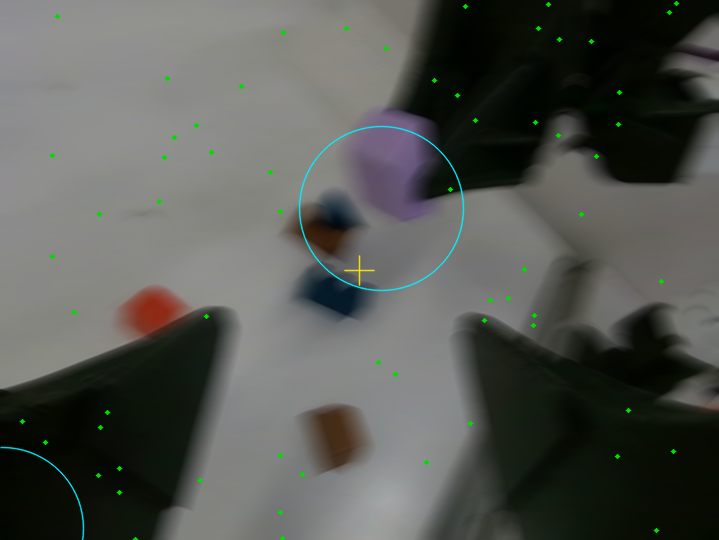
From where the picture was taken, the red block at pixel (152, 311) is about 33.5cm away.
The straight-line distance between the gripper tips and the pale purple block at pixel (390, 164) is 7.5cm.
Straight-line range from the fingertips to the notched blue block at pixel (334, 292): 28.5cm.
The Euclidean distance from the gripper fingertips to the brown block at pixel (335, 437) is 24.3cm.
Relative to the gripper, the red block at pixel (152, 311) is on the left.
